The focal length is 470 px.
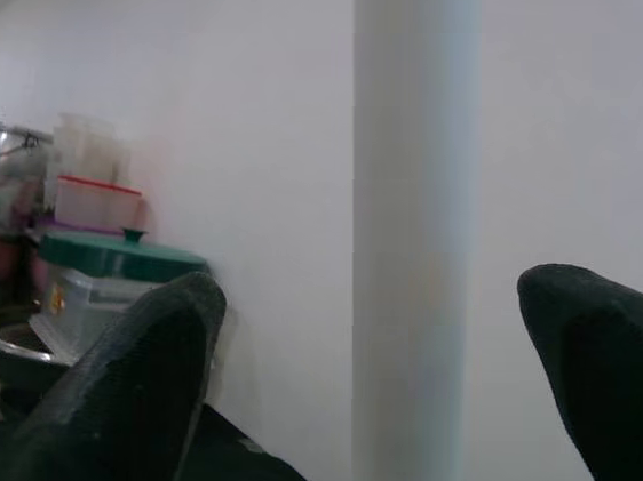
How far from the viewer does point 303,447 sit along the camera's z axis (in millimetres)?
823

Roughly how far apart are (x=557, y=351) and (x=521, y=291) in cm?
1.9

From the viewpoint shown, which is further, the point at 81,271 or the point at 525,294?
the point at 81,271

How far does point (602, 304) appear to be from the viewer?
0.246 ft

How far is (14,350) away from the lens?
2.883 feet

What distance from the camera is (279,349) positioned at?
0.895 meters

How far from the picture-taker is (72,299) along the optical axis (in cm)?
93.2

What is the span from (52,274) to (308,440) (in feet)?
2.129

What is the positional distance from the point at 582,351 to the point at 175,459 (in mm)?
68

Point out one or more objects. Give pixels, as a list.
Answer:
- leg (411, 245)

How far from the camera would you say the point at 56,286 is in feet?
3.279

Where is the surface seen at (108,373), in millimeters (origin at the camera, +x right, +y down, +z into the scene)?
(-28, 18, 64)

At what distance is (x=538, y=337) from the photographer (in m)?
0.089

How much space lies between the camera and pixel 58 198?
1.074 m

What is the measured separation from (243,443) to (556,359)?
0.878 meters

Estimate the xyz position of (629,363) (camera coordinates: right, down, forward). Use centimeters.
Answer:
(4.6, 1.8, 6.8)
